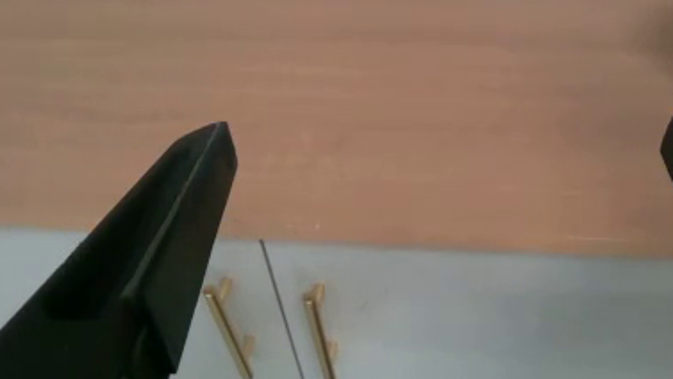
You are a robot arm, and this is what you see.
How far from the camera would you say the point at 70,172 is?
46.7 cm
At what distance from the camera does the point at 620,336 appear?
46.1 cm
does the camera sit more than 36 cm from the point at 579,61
Yes
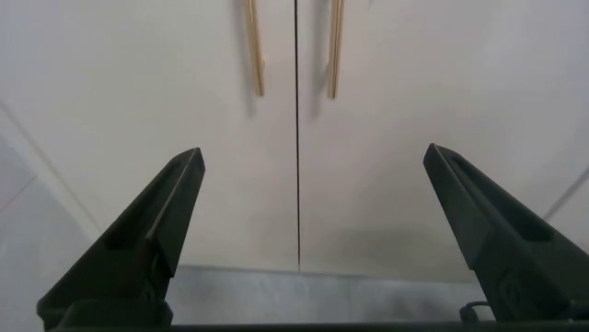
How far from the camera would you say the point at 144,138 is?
37.4 cm
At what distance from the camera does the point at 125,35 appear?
28.1 cm
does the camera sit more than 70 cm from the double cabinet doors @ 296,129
No
